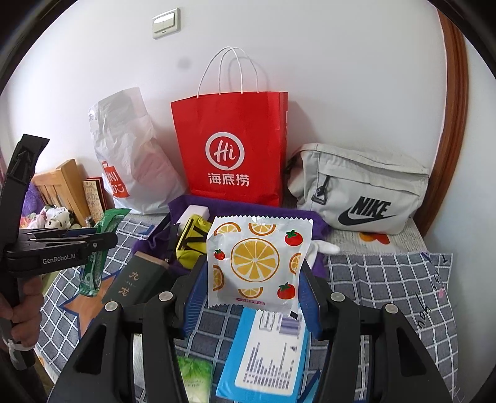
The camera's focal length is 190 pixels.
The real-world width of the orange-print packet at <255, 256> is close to 2.2 inches.
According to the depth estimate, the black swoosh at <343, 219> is 15.0 inches from the camera.
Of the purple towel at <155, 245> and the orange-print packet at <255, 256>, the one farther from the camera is the purple towel.
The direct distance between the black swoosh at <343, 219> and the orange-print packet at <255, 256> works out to 13.3 inches.
